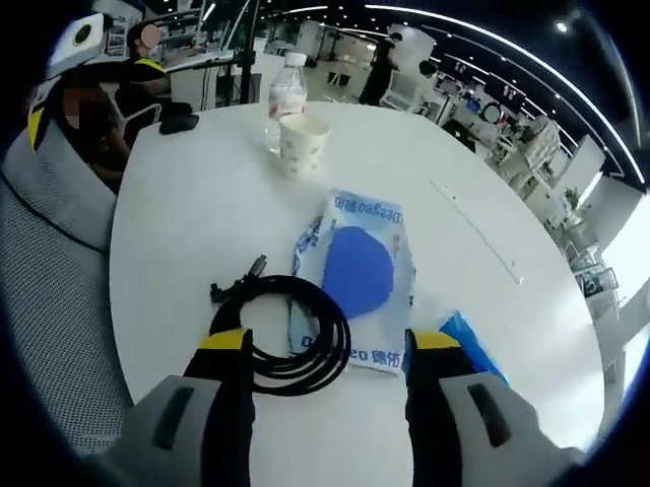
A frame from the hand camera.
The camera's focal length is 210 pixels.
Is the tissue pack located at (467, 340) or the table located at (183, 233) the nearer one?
The tissue pack.
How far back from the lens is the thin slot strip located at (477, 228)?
About 35.6 centimeters.
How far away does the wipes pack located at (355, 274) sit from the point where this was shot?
About 21.6 centimeters.
